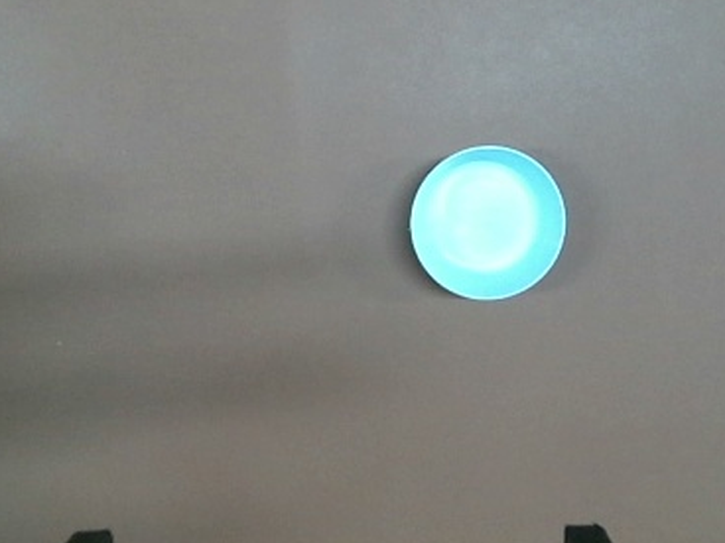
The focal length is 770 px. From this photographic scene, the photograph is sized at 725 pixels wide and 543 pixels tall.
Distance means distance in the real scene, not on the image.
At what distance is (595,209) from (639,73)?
115 millimetres

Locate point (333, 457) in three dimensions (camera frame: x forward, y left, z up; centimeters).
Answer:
(68.0, 2.5, -16.5)

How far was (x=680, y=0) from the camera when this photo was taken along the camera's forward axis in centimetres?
59.6

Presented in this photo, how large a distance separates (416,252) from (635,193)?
19.0 cm

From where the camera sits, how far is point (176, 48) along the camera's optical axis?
623 millimetres

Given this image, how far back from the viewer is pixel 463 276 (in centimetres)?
63.0

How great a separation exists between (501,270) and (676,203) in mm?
157

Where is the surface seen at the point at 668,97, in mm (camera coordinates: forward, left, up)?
(610, -250, 143)

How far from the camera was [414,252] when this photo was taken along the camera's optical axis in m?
0.644

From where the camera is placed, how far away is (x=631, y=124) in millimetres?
616

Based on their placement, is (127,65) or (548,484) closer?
(127,65)

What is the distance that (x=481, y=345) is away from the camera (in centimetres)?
65.5

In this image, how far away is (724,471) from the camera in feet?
2.179

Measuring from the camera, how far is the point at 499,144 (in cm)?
62.5

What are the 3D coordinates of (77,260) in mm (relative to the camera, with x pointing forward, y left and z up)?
(659, 243, 9)

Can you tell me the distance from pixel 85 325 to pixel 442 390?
314 millimetres

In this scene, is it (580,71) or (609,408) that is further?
(609,408)

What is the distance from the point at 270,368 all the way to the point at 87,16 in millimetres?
328

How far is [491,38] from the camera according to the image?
60.9 centimetres

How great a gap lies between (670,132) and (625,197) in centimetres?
6.4

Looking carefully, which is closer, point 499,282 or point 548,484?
point 499,282
